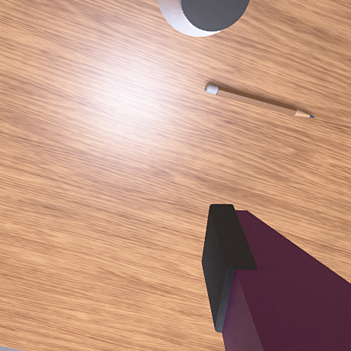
Input: what sideways move puts the gripper in line with the pencil near column 255, row 100? I need it in centimeters.
Output: 10.4 cm to the right.
Input: Could you estimate how far the pencil near column 255, row 100 is from the camera? I need it in centimeters.
Output: 29.0 cm.
